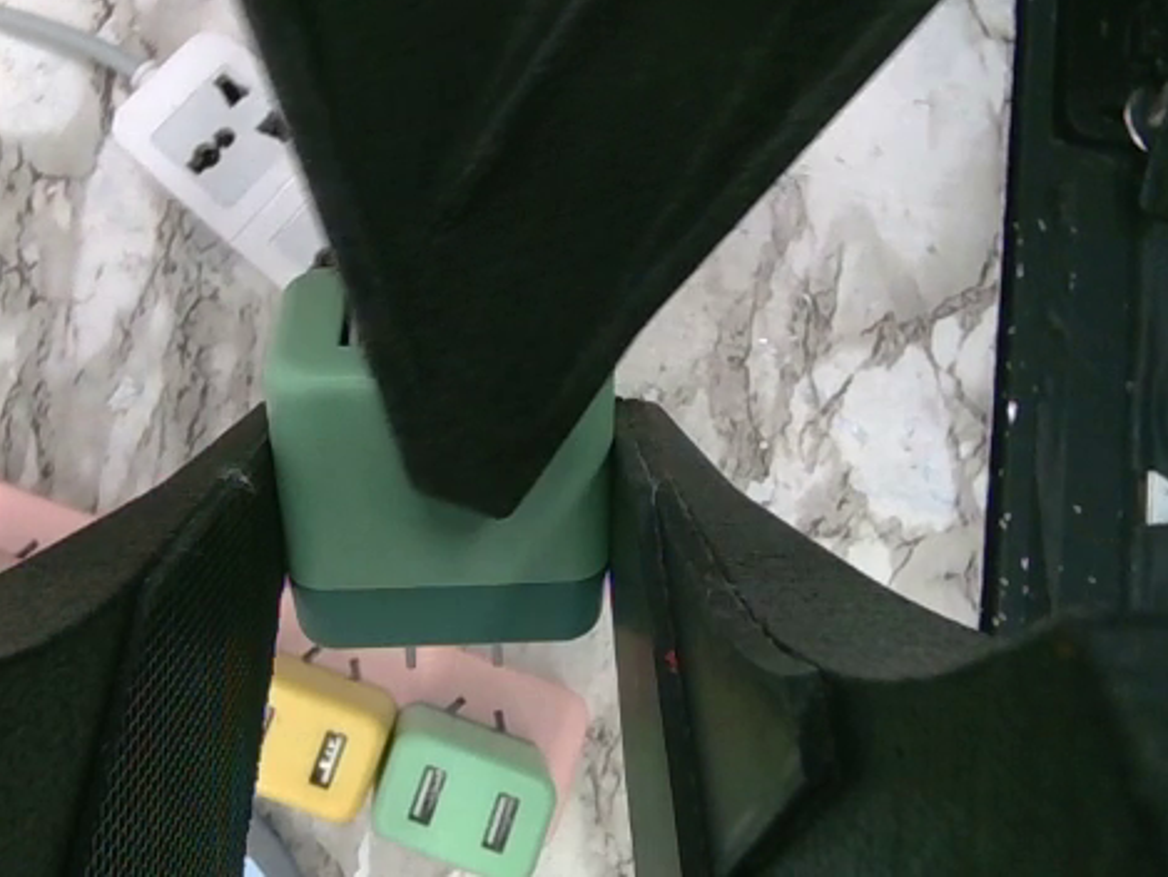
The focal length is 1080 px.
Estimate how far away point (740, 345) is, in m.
0.351
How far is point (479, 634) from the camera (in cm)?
13.6
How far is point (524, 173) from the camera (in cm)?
10.0
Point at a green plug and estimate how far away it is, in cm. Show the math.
Location: (461, 803)
Edge pixels: (386, 765), (548, 824)
Span in the image = √((548 − 386)² + (824 − 765)²) = 172 px
Actual span ≈ 4.0 cm
Distance from the camera = focal length × actual span ÷ span in the image = 1080 × 4.0 ÷ 172 = 25.1 cm
